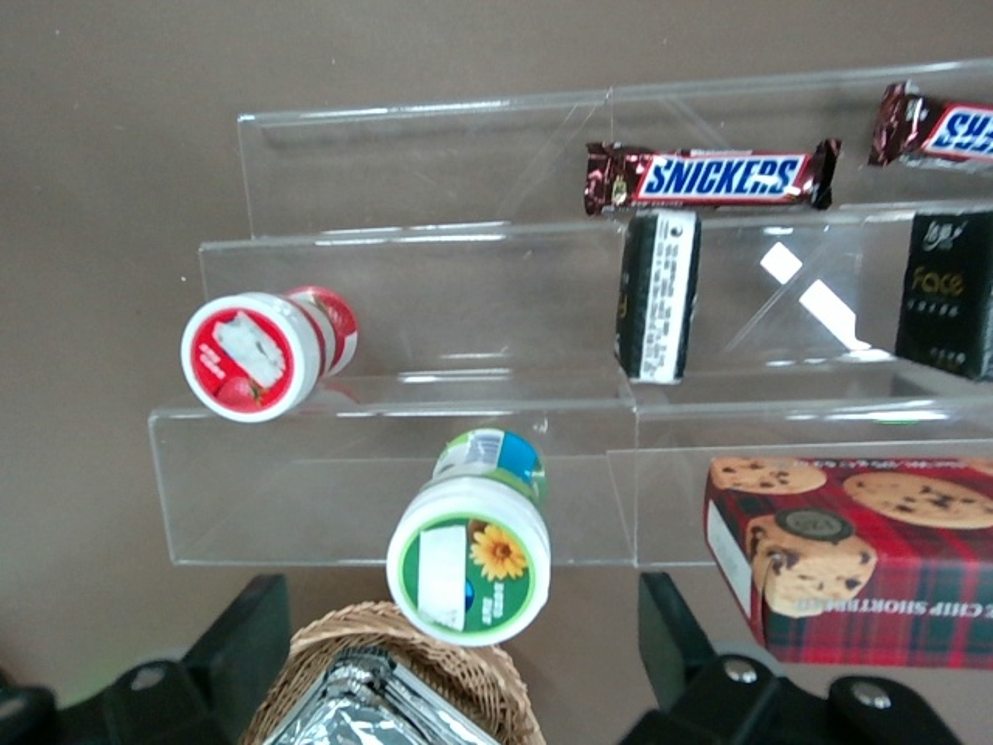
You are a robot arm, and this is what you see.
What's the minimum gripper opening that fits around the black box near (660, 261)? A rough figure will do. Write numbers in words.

three centimetres

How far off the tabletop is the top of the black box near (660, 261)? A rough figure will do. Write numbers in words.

fourteen centimetres

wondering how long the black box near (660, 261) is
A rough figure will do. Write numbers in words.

seven centimetres

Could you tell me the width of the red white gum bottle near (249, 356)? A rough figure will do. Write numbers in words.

five centimetres

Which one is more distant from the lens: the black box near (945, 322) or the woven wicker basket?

the woven wicker basket

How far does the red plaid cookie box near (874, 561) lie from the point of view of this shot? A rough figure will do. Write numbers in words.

nineteen centimetres

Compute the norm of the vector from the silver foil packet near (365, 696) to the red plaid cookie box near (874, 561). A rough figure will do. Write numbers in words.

thirty-one centimetres

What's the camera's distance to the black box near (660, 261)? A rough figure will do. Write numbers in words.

twenty-six centimetres

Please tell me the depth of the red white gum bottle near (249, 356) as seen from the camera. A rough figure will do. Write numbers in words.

twenty-five centimetres

